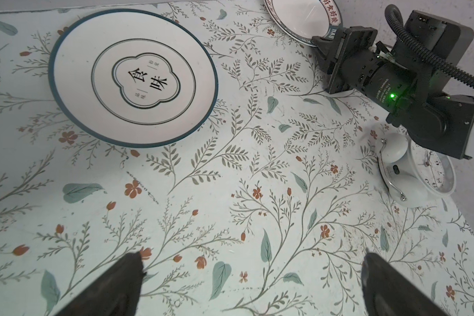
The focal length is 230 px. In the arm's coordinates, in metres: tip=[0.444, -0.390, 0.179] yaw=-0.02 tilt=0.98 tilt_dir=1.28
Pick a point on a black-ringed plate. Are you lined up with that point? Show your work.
Black-ringed plate: pixel (133, 78)
Going straight down, the gripper lands at: (184, 261)
Error right in the image ~ -0.084 m
Error up in the image ~ 0.187 m
Image right, in the arm's axes = (cos(yaw), sin(yaw)) = (cos(-0.02), sin(-0.02)) = (1.000, -0.020)
Image up, in the arm's axes = (-sin(yaw), cos(yaw)) = (0.020, 1.000)
Move = error right * image right + error up * image up = -0.084 * (1.000, -0.020) + 0.187 * (0.020, 1.000) = (-0.080, 0.189) m
Target = tip + move = (0.444, -0.390) + (-0.080, 0.189) = (0.364, -0.201) m
Distance to move = sqrt((-0.080)**2 + 0.189**2) = 0.205 m
Lined up (within 0.02 m)? 0.205 >= 0.02, so no
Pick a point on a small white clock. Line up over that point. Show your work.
Small white clock: pixel (418, 174)
Going straight down, the gripper lands at: (184, 261)
Error right in the image ~ 0.325 m
Error up in the image ~ 0.104 m
Image right, in the arm's axes = (cos(yaw), sin(yaw)) = (cos(-0.02), sin(-0.02)) = (1.000, -0.020)
Image up, in the arm's axes = (-sin(yaw), cos(yaw)) = (0.020, 1.000)
Move = error right * image right + error up * image up = 0.325 * (1.000, -0.020) + 0.104 * (0.020, 1.000) = (0.327, 0.097) m
Target = tip + move = (0.444, -0.390) + (0.327, 0.097) = (0.771, -0.293) m
Distance to move = sqrt(0.327**2 + 0.097**2) = 0.341 m
Already lined up (within 0.02 m)? 0.341 >= 0.02, so no
